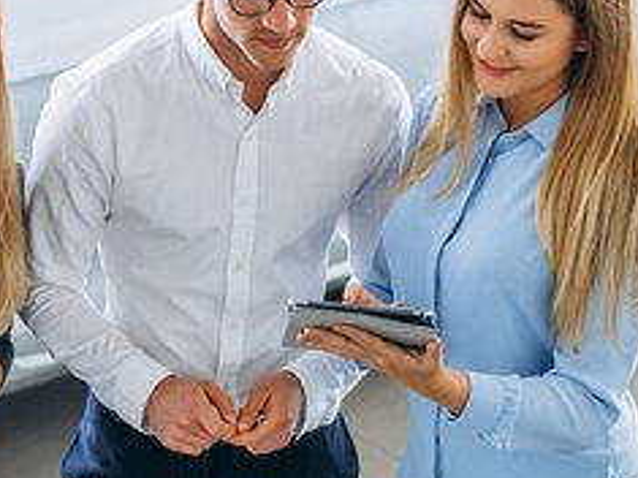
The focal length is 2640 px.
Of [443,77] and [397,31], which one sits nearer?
[443,77]

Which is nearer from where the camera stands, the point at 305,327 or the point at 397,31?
the point at 305,327

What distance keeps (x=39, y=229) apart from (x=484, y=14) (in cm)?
67

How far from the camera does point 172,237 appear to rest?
3587 mm

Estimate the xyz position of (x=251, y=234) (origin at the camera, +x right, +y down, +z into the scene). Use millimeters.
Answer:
(-92, -5, 3576)

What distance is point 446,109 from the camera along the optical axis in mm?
3554

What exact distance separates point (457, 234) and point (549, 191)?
0.16 metres

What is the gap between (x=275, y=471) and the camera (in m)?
3.65

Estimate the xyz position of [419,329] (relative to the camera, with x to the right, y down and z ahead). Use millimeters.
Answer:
(125, 113, 3311)

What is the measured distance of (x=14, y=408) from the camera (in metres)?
5.74

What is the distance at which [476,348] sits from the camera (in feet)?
11.5

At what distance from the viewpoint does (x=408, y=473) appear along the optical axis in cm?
369

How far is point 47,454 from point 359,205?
200 centimetres

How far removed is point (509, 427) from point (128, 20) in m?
1.92

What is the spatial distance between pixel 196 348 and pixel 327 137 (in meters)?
0.34

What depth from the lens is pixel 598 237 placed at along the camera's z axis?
338 cm

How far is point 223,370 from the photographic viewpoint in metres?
3.64

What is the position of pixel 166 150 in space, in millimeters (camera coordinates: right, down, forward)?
(-204, -118, 3544)

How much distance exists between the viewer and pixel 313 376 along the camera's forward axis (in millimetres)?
3613

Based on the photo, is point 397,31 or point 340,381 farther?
point 397,31

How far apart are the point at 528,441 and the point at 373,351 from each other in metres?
0.25
